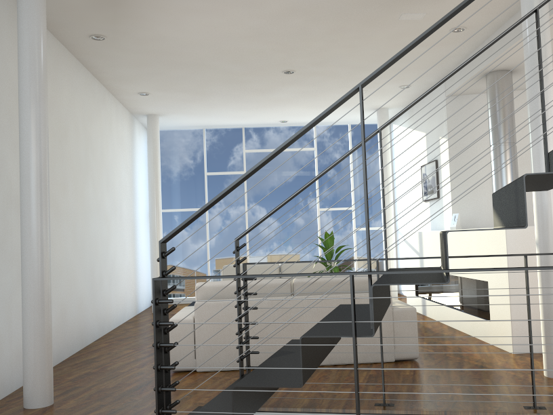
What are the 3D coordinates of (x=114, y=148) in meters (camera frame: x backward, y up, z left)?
(-6.32, 0.61, 1.70)

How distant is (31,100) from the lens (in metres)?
3.24

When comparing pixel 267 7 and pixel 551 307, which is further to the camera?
pixel 267 7

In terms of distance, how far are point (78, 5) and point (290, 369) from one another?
2897mm

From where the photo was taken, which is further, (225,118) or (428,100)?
(225,118)

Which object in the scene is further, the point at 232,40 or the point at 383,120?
the point at 383,120

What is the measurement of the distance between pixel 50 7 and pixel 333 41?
7.00 ft

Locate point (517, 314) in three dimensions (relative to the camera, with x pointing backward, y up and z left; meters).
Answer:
(-3.98, -0.71, -1.61)

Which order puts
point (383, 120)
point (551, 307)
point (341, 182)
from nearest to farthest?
point (551, 307)
point (383, 120)
point (341, 182)

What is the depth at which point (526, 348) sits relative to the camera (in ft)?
13.0

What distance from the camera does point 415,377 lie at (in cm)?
344

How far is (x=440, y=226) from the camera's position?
637 centimetres

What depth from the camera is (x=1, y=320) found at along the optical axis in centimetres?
342

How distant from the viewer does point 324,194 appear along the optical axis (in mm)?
8448

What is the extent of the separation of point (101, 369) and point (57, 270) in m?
0.83

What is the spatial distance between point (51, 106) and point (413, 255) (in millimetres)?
3852

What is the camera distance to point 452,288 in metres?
5.20

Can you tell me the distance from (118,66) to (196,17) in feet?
4.57

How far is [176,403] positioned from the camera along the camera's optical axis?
6.98 feet

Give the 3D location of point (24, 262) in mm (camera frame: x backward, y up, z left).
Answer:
(-3200, -287, 1329)

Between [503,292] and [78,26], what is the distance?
3.52 meters

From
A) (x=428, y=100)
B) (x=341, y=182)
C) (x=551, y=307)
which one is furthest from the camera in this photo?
(x=341, y=182)

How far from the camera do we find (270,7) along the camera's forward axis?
13.5ft
